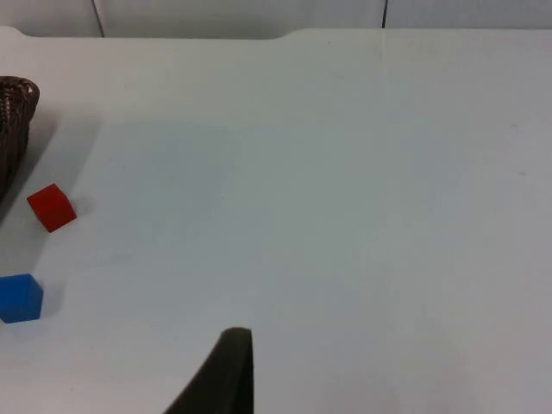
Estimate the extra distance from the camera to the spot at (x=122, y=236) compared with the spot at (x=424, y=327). 7.2 centimetres
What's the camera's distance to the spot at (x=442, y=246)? 48.3 centimetres
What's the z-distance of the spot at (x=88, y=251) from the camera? 49.1 centimetres
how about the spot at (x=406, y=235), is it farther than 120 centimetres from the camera no
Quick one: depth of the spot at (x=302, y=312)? 44.2 centimetres
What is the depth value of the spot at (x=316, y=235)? 49.6 centimetres
